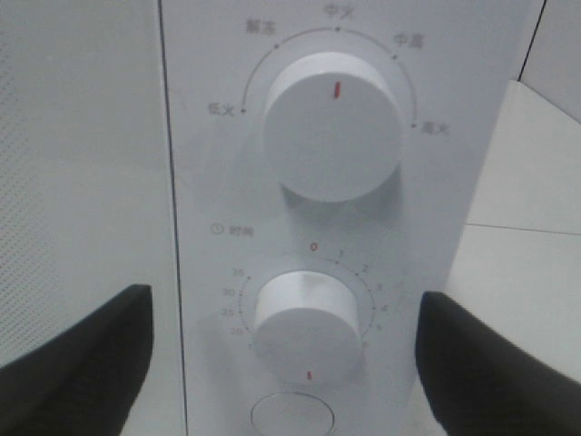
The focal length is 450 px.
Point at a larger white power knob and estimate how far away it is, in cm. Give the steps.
Location: (334, 126)
Edge pixels: (332, 52), (332, 202)
Span in pixels = 202 − 52 = 150 px
True span ≈ 3.9 cm
Depth = focal length × true span / span in pixels = 450 × 3.9 / 150 = 11.7 cm
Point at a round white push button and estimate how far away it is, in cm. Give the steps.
Location: (292, 416)
Edge pixels: (251, 413), (332, 413)
Span in pixels = 332 − 251 = 81 px
True span ≈ 3.4 cm
Depth = focal length × true span / span in pixels = 450 × 3.4 / 81 = 18.9 cm
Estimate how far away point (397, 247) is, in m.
0.149
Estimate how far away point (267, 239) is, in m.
0.150
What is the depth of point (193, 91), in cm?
12.7
